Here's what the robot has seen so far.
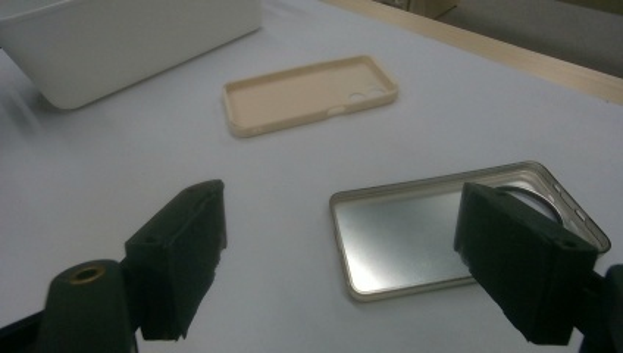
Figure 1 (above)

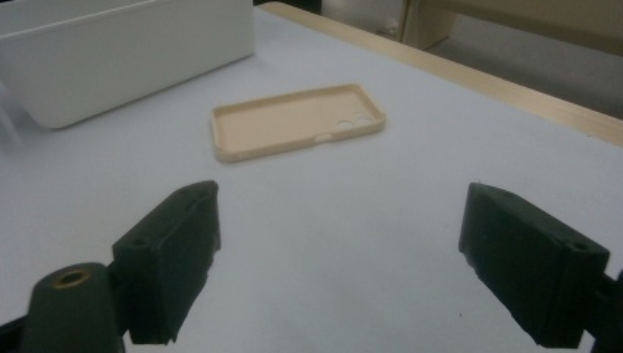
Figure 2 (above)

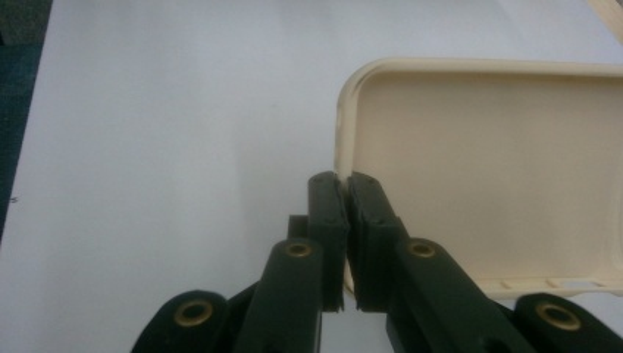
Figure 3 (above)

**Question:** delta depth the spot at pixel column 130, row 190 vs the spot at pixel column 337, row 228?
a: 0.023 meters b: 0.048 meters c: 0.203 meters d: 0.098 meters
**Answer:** d

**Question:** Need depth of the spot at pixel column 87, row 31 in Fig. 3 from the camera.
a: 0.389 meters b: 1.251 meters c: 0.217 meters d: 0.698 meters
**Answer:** c

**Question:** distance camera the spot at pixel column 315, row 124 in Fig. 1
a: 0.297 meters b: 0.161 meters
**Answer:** a

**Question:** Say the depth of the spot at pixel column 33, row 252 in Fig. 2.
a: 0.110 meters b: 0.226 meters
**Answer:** b

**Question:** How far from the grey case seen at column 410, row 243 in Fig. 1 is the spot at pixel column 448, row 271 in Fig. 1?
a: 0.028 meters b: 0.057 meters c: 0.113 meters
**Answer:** a

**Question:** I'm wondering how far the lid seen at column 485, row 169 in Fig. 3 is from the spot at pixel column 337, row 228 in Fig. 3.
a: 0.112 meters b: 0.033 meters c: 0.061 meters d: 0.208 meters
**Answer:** a

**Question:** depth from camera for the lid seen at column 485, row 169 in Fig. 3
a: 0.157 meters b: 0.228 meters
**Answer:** a

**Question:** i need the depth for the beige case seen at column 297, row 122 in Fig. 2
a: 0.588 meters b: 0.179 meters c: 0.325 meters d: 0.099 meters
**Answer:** c

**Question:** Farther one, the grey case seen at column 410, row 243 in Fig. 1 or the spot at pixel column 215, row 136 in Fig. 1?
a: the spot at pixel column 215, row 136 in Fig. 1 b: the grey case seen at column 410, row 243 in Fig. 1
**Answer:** a

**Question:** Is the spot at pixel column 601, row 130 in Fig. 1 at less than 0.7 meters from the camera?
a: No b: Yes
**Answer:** b

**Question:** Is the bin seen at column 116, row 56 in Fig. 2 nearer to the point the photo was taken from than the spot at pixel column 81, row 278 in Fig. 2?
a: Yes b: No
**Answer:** b

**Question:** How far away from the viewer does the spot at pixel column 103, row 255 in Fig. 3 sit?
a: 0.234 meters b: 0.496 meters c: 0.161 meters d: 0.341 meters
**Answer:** c

